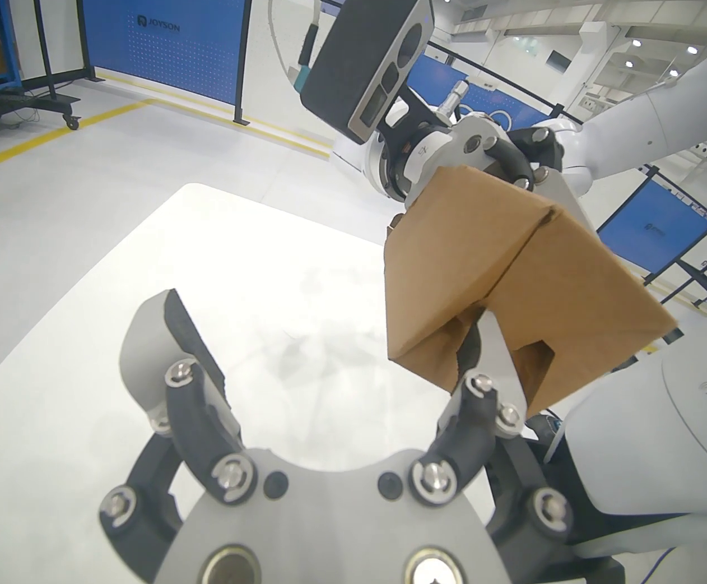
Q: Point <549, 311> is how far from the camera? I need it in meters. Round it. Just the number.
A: 0.10
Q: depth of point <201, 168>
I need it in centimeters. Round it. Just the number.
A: 180
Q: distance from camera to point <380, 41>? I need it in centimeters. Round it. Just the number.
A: 11
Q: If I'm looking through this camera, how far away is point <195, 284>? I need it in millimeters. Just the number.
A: 392
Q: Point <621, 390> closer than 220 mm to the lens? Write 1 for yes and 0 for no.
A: 0
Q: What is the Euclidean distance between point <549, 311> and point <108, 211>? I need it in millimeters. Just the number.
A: 1775
